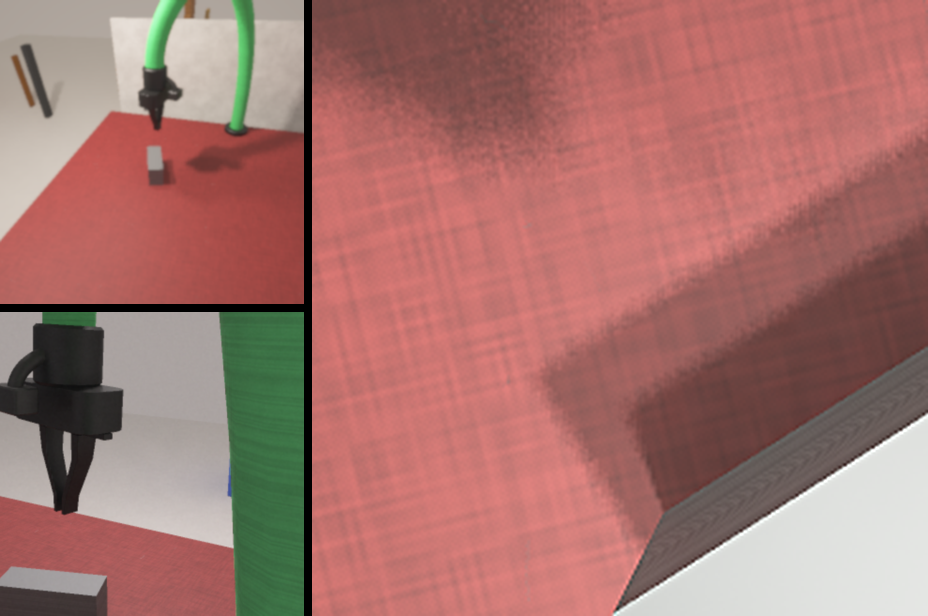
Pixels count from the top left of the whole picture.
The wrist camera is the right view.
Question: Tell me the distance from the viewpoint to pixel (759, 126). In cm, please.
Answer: Roughly 25.9 centimeters from the viewpoint.

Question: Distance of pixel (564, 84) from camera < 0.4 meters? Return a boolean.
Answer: True

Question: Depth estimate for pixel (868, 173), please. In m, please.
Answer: About 0.256 meters from the camera.

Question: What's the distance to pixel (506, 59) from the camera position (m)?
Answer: Estimated at 0.267 meters.

